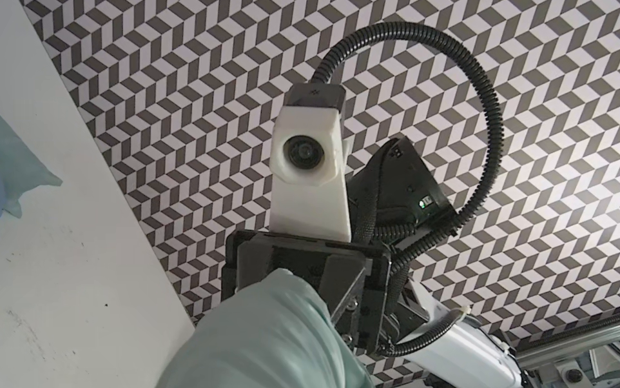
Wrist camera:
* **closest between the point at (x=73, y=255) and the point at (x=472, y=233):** The point at (x=73, y=255)
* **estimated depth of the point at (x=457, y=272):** 836 millimeters
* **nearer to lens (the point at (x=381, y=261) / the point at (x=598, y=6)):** The point at (x=381, y=261)
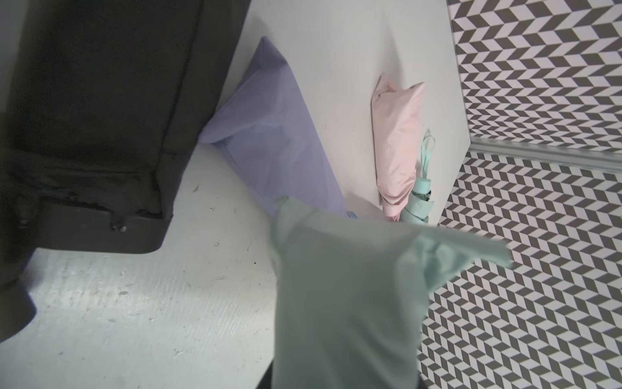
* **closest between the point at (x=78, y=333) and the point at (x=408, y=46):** The point at (x=78, y=333)
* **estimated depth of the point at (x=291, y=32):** 183 millimeters
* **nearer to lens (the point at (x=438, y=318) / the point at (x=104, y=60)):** The point at (x=104, y=60)
